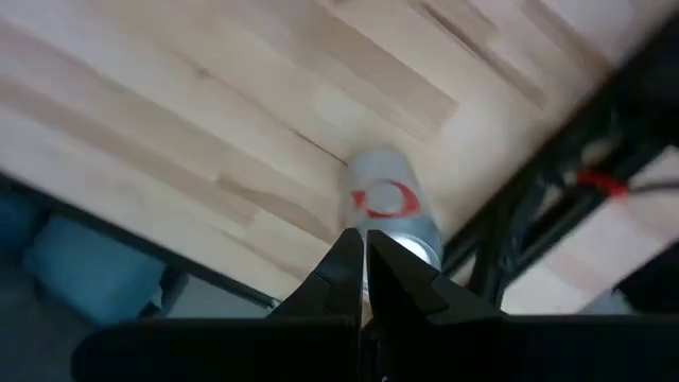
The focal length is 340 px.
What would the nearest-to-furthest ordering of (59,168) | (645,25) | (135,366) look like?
(135,366), (645,25), (59,168)

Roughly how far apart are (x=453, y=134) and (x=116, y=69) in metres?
0.28

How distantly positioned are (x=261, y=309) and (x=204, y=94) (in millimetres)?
245

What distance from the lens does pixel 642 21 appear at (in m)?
0.24

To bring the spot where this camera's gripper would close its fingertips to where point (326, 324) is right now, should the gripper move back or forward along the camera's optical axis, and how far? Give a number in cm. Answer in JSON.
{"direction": "back", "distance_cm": 7.4}

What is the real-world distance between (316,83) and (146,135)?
15.8 centimetres

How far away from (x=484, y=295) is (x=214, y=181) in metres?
0.25

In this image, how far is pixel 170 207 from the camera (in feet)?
1.10

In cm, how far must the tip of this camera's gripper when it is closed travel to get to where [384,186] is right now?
12.5

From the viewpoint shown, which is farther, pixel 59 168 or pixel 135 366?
pixel 59 168

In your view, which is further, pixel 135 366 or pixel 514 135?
pixel 514 135

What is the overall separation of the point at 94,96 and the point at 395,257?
0.31 m

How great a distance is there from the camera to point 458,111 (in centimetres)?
27.8

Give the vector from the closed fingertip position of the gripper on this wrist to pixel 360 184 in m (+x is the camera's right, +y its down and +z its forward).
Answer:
(0.006, -0.021, 0.136)

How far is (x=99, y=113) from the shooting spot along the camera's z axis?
0.29 metres

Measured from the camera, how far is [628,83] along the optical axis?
24.7 centimetres

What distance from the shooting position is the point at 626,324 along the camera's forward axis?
3.6 centimetres

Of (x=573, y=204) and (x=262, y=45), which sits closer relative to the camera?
(x=262, y=45)

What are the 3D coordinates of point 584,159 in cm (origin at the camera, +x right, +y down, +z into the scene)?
(20.1, -2.3, 27.8)

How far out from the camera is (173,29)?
0.26m

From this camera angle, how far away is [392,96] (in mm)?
275

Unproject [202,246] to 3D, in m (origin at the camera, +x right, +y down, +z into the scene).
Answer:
(-0.140, 0.062, 0.358)

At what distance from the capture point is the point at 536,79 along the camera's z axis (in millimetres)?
263

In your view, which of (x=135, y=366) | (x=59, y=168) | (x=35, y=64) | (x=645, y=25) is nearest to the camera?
(x=135, y=366)

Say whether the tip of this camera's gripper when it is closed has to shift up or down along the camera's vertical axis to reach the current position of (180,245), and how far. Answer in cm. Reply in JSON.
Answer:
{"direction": "down", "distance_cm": 4.2}

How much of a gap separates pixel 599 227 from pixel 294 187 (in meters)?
0.29

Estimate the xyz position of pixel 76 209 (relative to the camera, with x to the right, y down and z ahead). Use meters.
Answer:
(-0.262, 0.022, 0.344)
